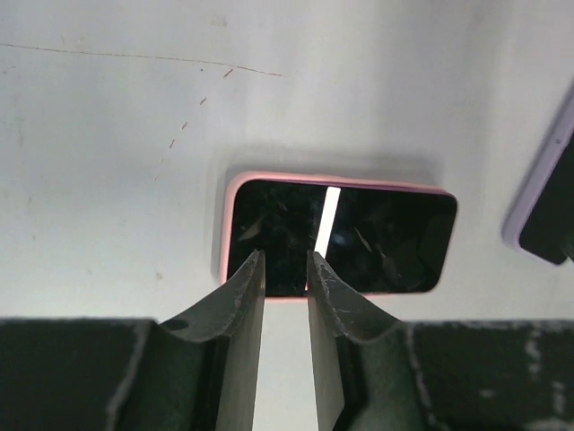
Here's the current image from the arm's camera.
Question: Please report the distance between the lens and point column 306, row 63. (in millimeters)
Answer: About 191 millimeters from the camera.

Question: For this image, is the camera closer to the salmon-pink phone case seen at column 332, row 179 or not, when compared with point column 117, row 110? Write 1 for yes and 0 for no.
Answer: 0

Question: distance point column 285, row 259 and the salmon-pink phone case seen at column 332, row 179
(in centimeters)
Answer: ~5.3 centimeters

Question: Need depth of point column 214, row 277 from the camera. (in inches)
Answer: It's roughly 8.0 inches from the lens.

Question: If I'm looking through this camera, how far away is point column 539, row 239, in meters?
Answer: Looks like 0.272 meters.

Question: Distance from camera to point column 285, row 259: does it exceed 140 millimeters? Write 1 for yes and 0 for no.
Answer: 1

